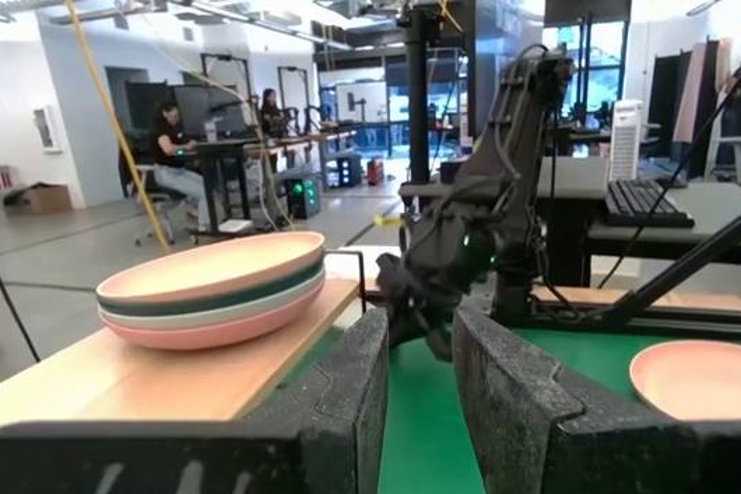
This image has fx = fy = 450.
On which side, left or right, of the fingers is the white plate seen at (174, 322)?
left
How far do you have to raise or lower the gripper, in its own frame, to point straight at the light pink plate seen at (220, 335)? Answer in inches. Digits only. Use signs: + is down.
4.5
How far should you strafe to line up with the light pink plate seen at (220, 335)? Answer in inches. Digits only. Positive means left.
5.1
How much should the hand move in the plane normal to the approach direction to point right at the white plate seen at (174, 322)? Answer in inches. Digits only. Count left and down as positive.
6.3, 4.0
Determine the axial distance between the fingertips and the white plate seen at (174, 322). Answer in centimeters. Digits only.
19.4
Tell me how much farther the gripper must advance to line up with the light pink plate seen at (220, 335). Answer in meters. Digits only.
0.197
